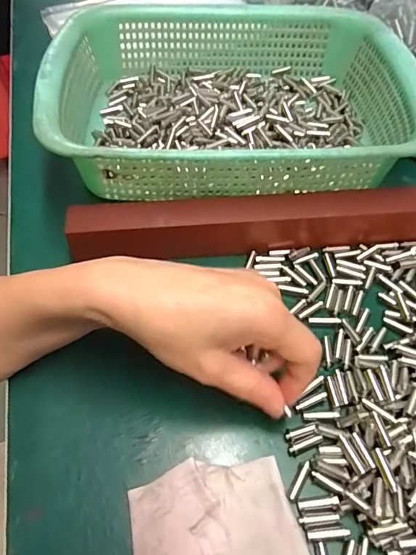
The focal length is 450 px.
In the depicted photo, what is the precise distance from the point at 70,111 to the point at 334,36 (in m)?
0.270

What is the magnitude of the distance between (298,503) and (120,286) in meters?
0.146

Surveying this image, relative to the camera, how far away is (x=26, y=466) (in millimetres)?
255

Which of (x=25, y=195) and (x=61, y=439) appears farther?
(x=25, y=195)

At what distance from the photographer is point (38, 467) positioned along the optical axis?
0.256m

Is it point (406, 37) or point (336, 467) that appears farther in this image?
point (406, 37)

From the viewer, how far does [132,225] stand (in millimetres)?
310

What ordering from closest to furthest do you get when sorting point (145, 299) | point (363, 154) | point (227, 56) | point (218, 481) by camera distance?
point (145, 299), point (218, 481), point (363, 154), point (227, 56)

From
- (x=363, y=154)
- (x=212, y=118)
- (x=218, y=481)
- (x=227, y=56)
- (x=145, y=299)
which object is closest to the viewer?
(x=145, y=299)

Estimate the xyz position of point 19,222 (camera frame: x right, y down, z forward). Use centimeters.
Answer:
(-16.2, -4.9, 38.2)

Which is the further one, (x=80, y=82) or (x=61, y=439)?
(x=80, y=82)

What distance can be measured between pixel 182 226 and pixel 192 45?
235 mm

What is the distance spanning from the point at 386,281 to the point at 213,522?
0.194 meters

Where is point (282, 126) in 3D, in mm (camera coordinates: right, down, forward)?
(64, -132, 380)

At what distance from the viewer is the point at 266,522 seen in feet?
0.793

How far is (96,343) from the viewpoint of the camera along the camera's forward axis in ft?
0.974

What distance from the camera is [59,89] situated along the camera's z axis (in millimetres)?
338

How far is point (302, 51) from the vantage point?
0.442 metres

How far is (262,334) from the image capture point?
229mm

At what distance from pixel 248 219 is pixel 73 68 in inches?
8.16

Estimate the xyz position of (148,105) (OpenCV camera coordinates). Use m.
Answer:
(-0.056, -0.165, 0.413)

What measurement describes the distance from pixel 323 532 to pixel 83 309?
0.541ft

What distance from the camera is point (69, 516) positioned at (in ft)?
0.799
